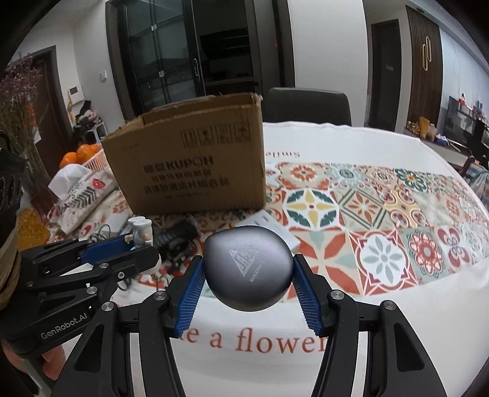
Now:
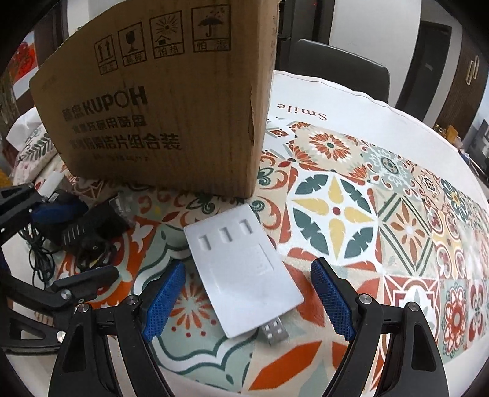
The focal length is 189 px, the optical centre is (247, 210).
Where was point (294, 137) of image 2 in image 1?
[280, 173]
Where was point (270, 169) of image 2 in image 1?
[270, 194]
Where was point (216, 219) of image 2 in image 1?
[248, 219]
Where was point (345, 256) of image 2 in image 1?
[320, 226]
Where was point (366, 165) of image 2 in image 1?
[328, 178]
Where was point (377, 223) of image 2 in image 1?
[338, 207]
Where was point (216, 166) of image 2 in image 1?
[244, 194]
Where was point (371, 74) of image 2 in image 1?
[332, 103]
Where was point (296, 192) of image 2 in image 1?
[287, 202]
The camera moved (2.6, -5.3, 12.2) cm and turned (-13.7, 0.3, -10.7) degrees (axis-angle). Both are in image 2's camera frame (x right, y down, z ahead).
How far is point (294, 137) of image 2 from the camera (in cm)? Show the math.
Match in image 1: (280, 173)
Lens distortion: too large to triangulate
Depth ≈ 20.6 cm
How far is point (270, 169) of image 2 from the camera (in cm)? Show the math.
Match in image 1: (270, 194)
Lens distortion: small
With the camera's turn undone = (270, 194) rotated by (13.7, -0.3, 10.7) degrees = (277, 152)
Parallax in y = 152 − 169 = -17 px
Pixels from centre = 152 − 210 = -58 px
Depth = (focal length × move down − pixels from centre × move ahead) ÷ parallax = (189 × (-5.3) − (-58) × 12.2) ÷ (-17) = (-1001.7 − (-707.6)) ÷ (-17) = -294.1 ÷ (-17) = 17.3 cm
